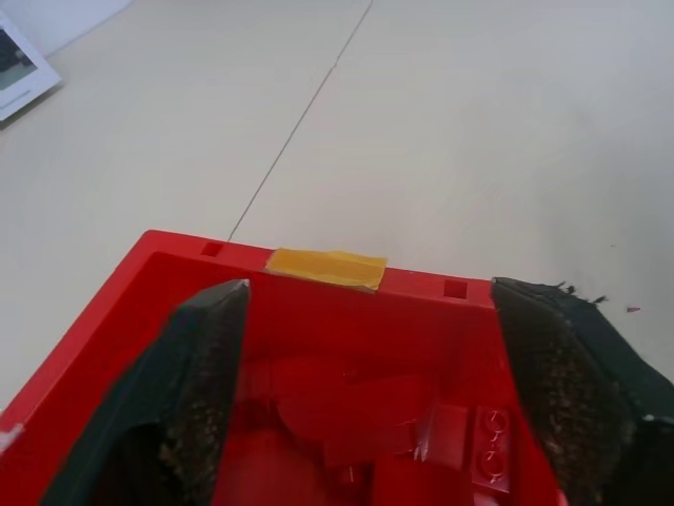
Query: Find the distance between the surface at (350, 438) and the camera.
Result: Around 147 mm
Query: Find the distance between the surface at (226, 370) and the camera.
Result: Around 80 mm
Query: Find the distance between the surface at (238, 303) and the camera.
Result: Around 91 mm
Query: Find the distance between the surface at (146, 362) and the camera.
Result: Around 65 mm
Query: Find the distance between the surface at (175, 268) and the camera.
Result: Around 156 mm
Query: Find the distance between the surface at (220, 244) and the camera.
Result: Around 152 mm
